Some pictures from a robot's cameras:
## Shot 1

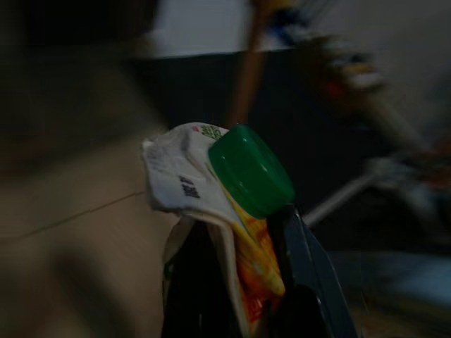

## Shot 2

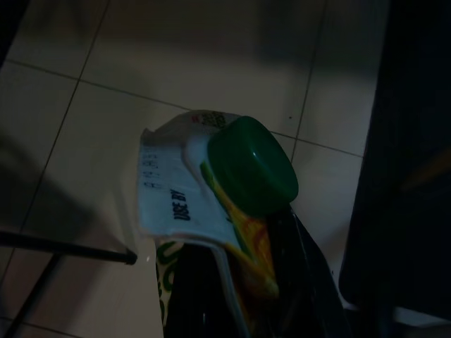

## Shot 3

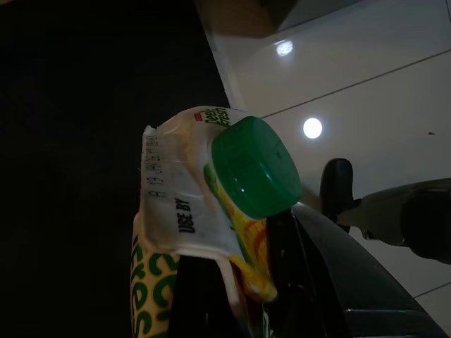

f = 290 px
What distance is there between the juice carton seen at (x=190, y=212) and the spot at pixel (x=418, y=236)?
362 mm
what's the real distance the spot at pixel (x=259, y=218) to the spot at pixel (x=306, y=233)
13 mm
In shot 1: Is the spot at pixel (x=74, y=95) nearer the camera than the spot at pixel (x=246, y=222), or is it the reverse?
the spot at pixel (x=246, y=222)
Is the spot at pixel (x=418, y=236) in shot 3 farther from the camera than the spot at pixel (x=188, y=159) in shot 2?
yes
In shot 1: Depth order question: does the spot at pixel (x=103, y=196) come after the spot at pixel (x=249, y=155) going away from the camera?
yes
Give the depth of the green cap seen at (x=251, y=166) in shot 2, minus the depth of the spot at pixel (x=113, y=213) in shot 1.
-778 mm
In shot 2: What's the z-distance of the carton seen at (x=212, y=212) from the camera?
63 mm
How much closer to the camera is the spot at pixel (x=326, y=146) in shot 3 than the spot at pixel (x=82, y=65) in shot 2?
127 mm
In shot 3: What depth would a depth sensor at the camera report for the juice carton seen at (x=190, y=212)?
66 mm
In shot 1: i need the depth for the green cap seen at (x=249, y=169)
73 mm
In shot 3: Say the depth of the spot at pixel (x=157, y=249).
63 mm
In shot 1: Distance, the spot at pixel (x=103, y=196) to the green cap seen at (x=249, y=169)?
867 mm
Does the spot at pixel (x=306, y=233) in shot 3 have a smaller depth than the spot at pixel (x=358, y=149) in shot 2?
yes
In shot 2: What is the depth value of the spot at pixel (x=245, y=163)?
67 mm
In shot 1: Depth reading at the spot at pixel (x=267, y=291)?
65 mm
